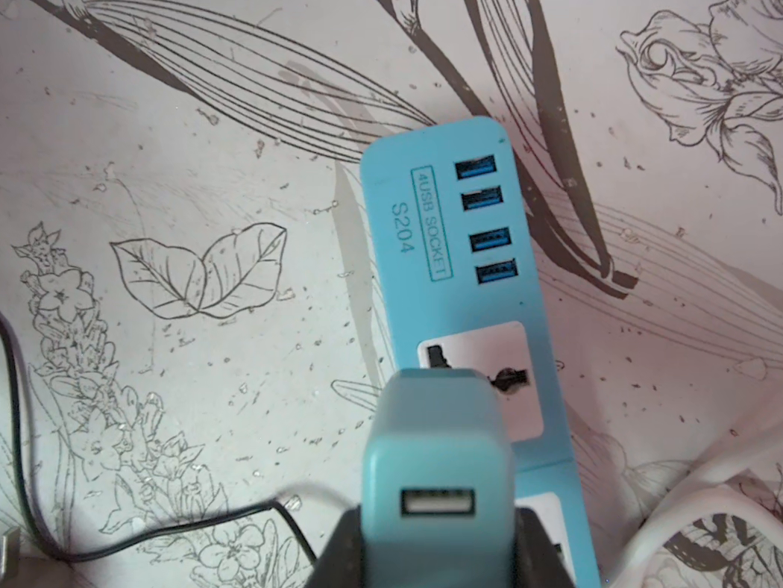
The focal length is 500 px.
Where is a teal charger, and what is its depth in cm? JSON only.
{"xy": [437, 488], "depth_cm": 8.4}
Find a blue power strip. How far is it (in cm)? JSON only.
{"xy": [457, 267], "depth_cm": 15.6}
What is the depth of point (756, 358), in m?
0.183
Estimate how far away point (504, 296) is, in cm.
15.6
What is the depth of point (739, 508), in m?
0.169
